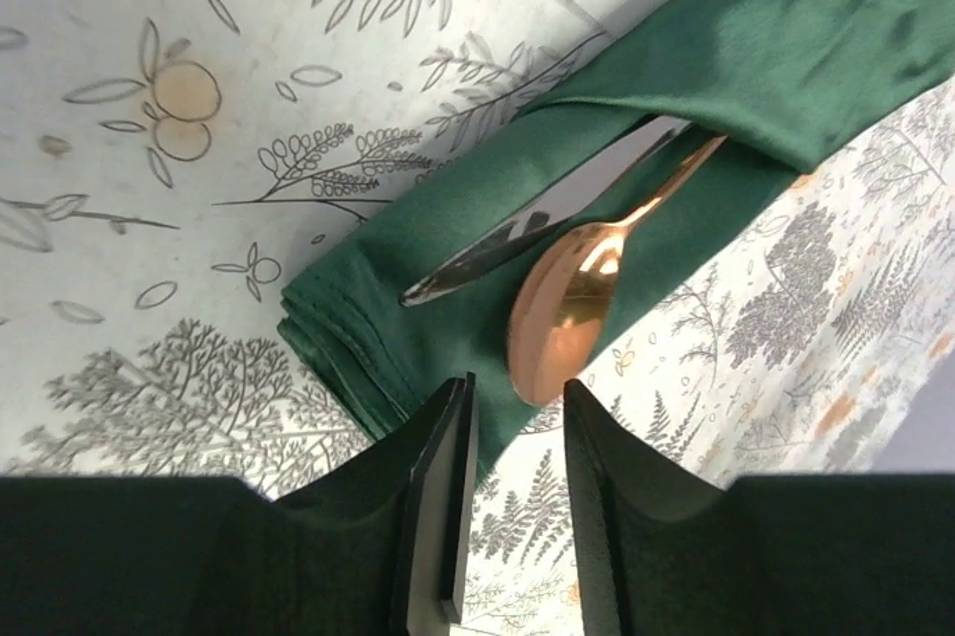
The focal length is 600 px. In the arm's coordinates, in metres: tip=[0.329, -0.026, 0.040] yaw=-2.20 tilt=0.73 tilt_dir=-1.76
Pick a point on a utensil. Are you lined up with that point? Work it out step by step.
Utensil: pixel (536, 220)
Spot straight below the gripper: (483, 356)
Gap right in the picture ≈ 0.017 m
Gap up in the picture ≈ 0.035 m
Picture right, in the arm's axes = (cos(yaw), sin(yaw)) = (cos(-2.20), sin(-2.20)) = (-0.589, -0.808)
Picture up, in the arm's axes = (-sin(yaw), cos(yaw)) = (0.808, -0.589)
Move = gap right · picture right + gap up · picture up = 0.017 · (-0.589, -0.808) + 0.035 · (0.808, -0.589) = (0.018, -0.034) m
Target = tip + move = (0.329, -0.026) + (0.018, -0.034) = (0.347, -0.060) m
Length of the move = √(0.018² + (-0.034)²) = 0.038 m
Lined up (within 0.02 m)? 0.038 ≥ 0.02, so no
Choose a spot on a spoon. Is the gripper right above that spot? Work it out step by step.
Spoon: pixel (568, 288)
Spot straight below the gripper: (483, 356)
Gap right in the picture ≈ 0.022 m
Gap up in the picture ≈ 0.016 m
Picture right, in the arm's axes = (cos(yaw), sin(yaw)) = (cos(-2.20), sin(-2.20)) = (-0.589, -0.808)
Picture up, in the arm's axes = (-sin(yaw), cos(yaw)) = (0.808, -0.589)
Move = gap right · picture right + gap up · picture up = 0.022 · (-0.589, -0.808) + 0.016 · (0.808, -0.589) = (0.000, -0.027) m
Target = tip + move = (0.329, -0.026) + (0.000, -0.027) = (0.329, -0.053) m
Length of the move = √(0.000² + (-0.027)²) = 0.027 m
Lined up (within 0.02 m)? 0.027 ≥ 0.02, so no
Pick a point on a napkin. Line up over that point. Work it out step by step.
Napkin: pixel (780, 53)
Spot straight below the gripper: (483, 356)
Gap right in the picture ≈ 0.101 m
Gap up in the picture ≈ 0.066 m
Picture right, in the arm's axes = (cos(yaw), sin(yaw)) = (cos(-2.20), sin(-2.20)) = (-0.589, -0.808)
Picture up, in the arm's axes = (-sin(yaw), cos(yaw)) = (0.808, -0.589)
Move = gap right · picture right + gap up · picture up = 0.101 · (-0.589, -0.808) + 0.066 · (0.808, -0.589) = (-0.006, -0.120) m
Target = tip + move = (0.329, -0.026) + (-0.006, -0.120) = (0.323, -0.146) m
Length of the move = √((-0.006)² + (-0.120)²) = 0.120 m
Lined up to begin with (within 0.02 m)? 0.120 ≥ 0.02, so no
